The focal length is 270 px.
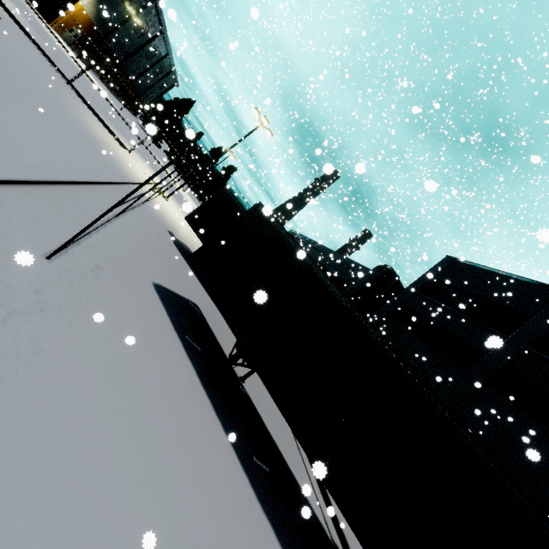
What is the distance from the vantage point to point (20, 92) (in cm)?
947

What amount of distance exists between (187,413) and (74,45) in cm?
5899

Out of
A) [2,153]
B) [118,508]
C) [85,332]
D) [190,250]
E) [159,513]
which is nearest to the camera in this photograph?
[118,508]

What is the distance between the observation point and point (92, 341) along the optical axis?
4.60m

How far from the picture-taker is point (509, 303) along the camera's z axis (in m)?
16.5

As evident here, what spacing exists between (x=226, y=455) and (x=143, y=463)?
7.59 feet

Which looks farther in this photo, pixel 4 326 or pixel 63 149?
pixel 63 149

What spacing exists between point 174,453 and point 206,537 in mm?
1210

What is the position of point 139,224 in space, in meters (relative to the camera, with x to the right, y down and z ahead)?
(-5.46, -2.03, 11.09)

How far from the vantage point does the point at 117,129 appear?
77.2 feet

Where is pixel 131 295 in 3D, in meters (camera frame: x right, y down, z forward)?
(-3.56, 0.52, 6.84)

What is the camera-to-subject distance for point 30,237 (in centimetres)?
485

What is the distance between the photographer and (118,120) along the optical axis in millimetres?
32844

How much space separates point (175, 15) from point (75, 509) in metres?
7.70

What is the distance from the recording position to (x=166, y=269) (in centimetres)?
1060

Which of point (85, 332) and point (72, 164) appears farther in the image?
point (72, 164)

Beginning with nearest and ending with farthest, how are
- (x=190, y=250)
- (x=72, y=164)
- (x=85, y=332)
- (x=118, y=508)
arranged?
(x=118, y=508)
(x=85, y=332)
(x=72, y=164)
(x=190, y=250)

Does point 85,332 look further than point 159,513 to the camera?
Yes

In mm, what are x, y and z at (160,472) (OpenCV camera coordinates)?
(-1668, 2901, 4027)

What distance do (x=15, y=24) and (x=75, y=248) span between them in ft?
71.6

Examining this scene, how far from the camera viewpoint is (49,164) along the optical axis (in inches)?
283

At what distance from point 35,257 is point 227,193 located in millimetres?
11002

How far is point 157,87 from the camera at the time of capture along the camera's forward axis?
74.9 metres
